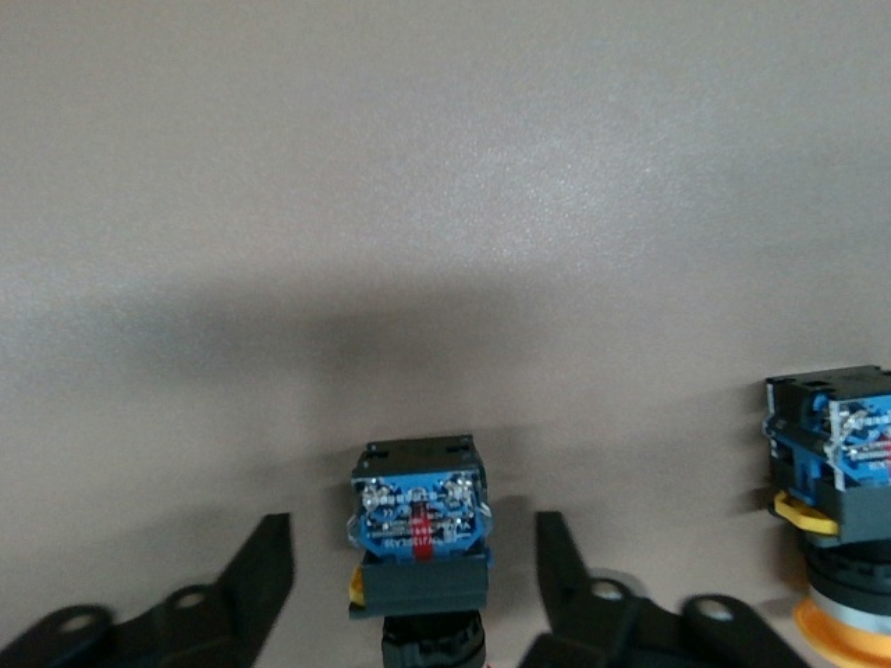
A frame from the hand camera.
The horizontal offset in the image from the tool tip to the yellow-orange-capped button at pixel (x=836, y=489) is 11 centimetres to the right.
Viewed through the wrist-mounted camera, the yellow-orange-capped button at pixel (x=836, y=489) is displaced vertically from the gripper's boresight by 2 centimetres up.
